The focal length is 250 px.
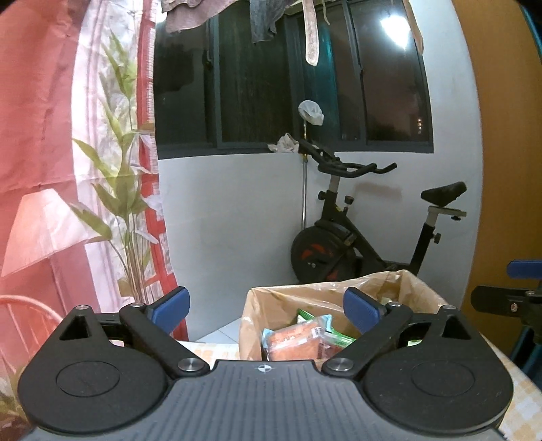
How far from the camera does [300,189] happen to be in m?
1.768

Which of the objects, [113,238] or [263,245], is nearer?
[113,238]

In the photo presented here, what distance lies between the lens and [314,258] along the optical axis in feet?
4.987

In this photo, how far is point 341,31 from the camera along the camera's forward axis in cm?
140.6

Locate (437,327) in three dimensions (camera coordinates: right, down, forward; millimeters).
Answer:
(61, 35, 69)

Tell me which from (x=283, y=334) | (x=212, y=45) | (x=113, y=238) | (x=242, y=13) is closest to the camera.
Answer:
(x=283, y=334)

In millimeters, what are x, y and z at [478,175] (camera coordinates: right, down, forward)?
(1116, -278, 945)

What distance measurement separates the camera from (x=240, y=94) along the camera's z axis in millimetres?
1492

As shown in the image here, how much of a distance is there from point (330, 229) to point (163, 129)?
1.066 meters

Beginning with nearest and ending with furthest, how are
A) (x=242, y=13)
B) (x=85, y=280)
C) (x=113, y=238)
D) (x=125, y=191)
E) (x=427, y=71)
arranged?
(x=85, y=280), (x=113, y=238), (x=125, y=191), (x=427, y=71), (x=242, y=13)

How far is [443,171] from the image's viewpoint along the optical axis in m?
1.100

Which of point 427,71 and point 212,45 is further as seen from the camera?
point 212,45

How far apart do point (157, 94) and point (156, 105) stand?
0.218ft

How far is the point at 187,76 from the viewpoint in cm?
122.5

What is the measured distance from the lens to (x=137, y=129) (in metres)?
0.629

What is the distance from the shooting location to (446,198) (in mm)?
897

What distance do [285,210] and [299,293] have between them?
1272 mm

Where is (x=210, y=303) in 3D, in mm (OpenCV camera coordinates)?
(-294, 399, 1299)

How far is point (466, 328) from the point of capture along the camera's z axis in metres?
0.064

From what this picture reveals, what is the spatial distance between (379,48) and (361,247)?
1322mm

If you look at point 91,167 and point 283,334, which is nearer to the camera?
point 283,334

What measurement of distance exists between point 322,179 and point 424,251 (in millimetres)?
888

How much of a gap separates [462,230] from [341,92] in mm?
1246
